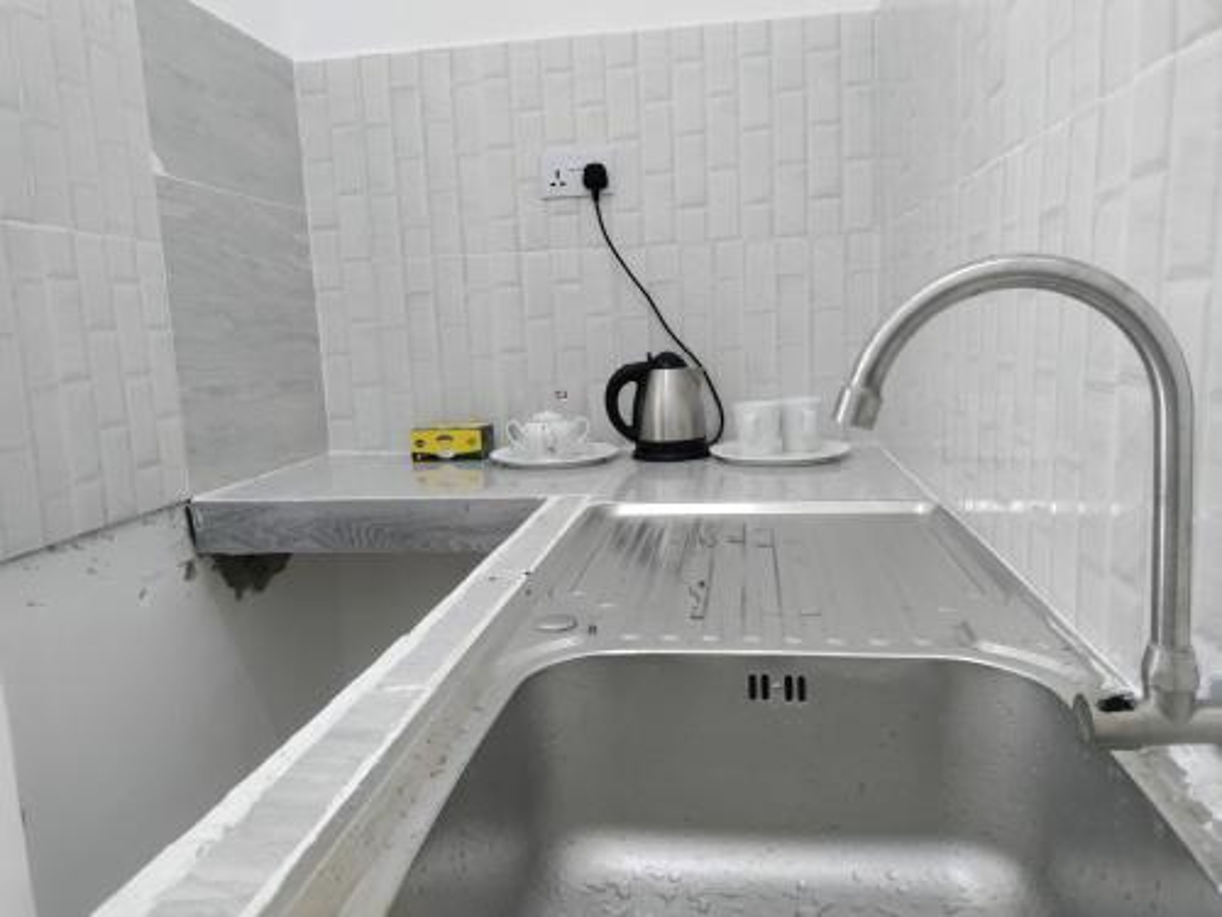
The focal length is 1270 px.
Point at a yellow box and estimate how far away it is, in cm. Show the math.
Pixel: (450, 443)
Edge pixels: (411, 446), (490, 438)
Size in pixels = √((490 - 411)² + (446 - 438)²) = 79 px
True size ≈ 13.3 cm
Distance = focal length · true size / size in pixels = 1270 · 13.3 / 79 = 213.8 cm
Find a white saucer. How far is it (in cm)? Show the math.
Pixel: (783, 458)
Edge pixels: (709, 451), (851, 448)
Size in pixels = √((851 - 709)² + (451 - 448)²) = 142 px
True size ≈ 22.5 cm
Distance = focal length · true size / size in pixels = 1270 · 22.5 / 142 = 201.2 cm
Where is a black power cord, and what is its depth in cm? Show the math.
Pixel: (595, 196)
Edge pixels: (582, 169), (724, 431)
Size in pixels = √((724 - 582)² + (431 - 169)²) = 298 px
True size ≈ 50.6 cm
Distance = focal length · true size / size in pixels = 1270 · 50.6 / 298 = 215.6 cm
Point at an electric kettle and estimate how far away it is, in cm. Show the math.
Pixel: (661, 409)
Edge pixels: (641, 363), (685, 460)
Size in pixels = √((685 - 641)² + (460 - 363)²) = 107 px
True size ≈ 17.3 cm
Distance = focal length · true size / size in pixels = 1270 · 17.3 / 107 = 205.3 cm
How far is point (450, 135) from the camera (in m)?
2.21
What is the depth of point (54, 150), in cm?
165.0
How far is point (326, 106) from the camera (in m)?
2.23
